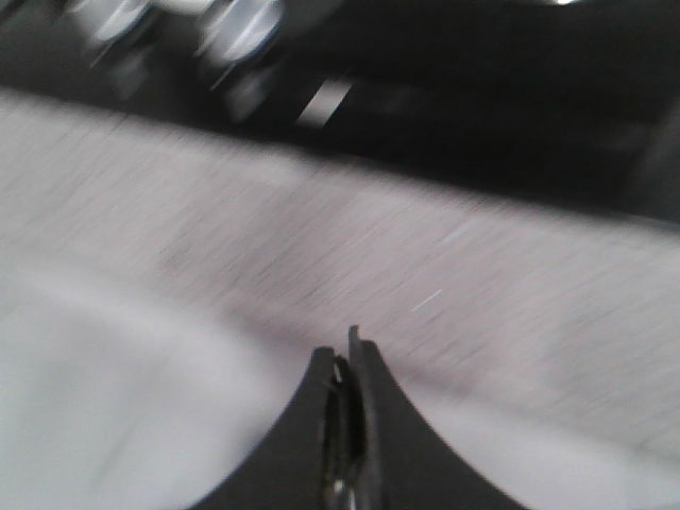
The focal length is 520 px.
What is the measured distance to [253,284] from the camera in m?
0.263

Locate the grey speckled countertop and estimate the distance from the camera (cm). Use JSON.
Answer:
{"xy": [425, 276], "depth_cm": 25.3}

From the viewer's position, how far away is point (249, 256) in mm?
271

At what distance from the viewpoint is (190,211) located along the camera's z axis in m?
0.289

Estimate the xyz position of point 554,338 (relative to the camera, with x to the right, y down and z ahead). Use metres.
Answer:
(0.095, 0.042, 0.230)

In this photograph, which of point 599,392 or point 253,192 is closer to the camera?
point 599,392

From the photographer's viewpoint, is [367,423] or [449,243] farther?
[449,243]

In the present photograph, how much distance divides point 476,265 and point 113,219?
0.649 ft

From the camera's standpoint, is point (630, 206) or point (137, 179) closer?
point (630, 206)

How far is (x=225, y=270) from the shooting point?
269 millimetres

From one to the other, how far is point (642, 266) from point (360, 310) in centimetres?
12.9

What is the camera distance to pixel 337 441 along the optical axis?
0.083 m

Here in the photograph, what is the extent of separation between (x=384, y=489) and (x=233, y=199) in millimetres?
240

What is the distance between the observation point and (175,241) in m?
0.281

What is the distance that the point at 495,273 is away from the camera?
0.249m

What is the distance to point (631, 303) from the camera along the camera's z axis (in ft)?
0.763

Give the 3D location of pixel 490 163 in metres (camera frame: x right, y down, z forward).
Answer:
(0.081, -0.042, 0.275)

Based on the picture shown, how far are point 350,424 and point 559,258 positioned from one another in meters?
0.188
